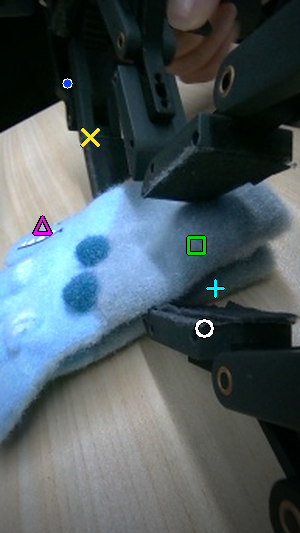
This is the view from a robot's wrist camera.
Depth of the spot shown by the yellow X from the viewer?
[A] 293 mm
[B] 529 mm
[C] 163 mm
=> C
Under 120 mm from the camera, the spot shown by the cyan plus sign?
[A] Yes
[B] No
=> A
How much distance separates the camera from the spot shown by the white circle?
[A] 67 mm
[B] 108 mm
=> A
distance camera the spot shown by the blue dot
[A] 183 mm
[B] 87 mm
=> A
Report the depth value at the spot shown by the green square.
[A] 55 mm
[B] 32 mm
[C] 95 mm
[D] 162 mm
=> C
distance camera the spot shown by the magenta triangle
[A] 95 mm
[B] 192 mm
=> B
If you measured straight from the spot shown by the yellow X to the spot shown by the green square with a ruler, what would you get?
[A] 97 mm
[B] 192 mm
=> A
